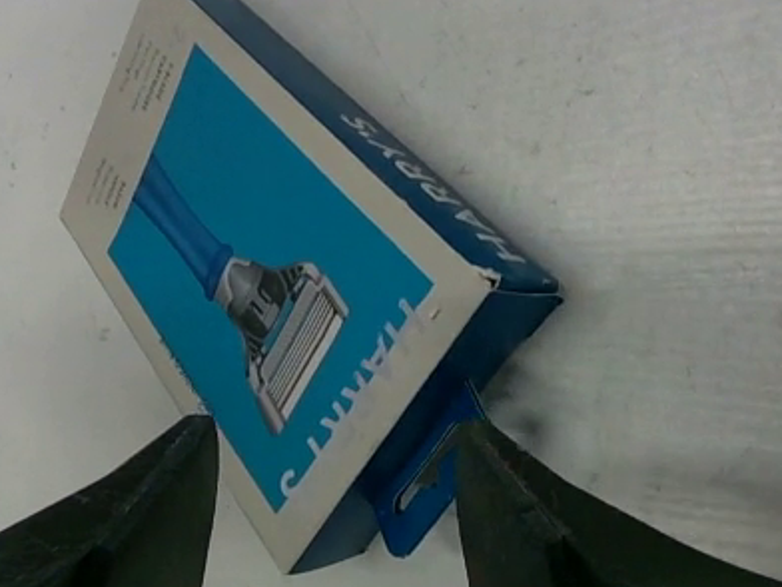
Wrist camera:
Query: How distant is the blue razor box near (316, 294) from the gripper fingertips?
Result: About 8.5 centimeters straight-line.
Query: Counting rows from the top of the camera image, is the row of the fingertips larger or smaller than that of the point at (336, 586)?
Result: The row number is smaller for the fingertips.
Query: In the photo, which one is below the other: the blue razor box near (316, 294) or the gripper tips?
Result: The gripper tips appear below the blue razor box near (316, 294) in the photo.
